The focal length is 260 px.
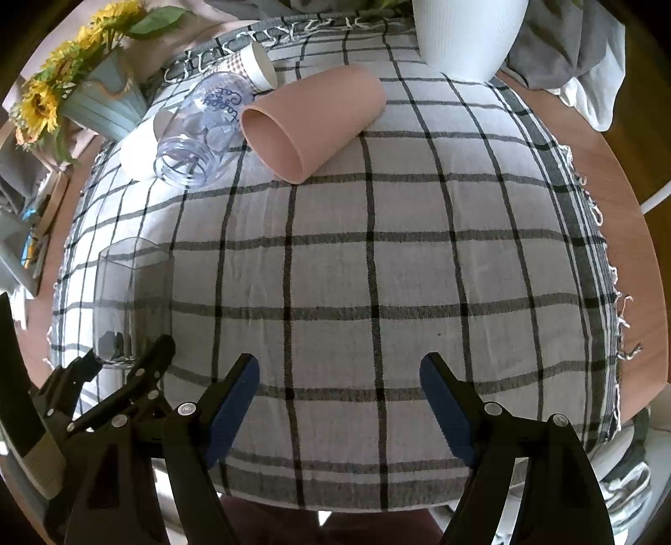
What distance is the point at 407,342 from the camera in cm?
15.6

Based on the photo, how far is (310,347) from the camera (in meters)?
0.162

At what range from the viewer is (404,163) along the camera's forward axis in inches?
7.42

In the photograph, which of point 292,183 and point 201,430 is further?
point 292,183

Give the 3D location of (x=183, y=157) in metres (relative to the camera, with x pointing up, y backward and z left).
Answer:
(0.108, -0.166, 0.128)

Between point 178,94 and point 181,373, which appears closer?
point 181,373

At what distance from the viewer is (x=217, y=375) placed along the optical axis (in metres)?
0.164

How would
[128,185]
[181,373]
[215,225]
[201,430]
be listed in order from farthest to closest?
[128,185] > [215,225] > [181,373] > [201,430]

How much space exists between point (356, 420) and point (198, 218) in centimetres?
20.5

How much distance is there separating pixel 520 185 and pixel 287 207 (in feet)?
0.659

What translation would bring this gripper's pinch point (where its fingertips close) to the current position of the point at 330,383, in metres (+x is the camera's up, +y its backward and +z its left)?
(-0.024, -0.026, 0.006)

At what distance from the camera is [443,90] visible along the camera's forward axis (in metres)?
0.210

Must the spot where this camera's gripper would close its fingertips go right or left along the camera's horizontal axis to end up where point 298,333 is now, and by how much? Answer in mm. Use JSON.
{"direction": "left", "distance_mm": 27}

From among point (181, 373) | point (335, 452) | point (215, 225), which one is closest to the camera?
point (335, 452)

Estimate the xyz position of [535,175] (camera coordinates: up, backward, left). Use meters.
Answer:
(0.106, -0.173, -0.185)

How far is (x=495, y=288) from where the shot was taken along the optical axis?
0.513ft

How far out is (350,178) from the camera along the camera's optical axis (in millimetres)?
190

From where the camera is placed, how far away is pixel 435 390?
9.2cm

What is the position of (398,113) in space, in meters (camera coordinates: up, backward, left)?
(0.169, -0.204, -0.058)

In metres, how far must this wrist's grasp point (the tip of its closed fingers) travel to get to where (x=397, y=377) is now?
0.046

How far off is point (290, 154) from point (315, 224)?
0.228 feet

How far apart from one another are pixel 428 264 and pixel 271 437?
0.519 ft

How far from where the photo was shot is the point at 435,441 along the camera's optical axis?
13.8 cm

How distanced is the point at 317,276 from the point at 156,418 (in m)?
0.133

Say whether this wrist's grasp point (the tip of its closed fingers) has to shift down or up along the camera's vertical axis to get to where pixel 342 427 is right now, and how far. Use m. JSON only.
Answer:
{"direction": "down", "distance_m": 0.052}

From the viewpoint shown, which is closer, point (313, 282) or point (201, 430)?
point (201, 430)

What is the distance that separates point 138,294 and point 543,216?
0.371 meters
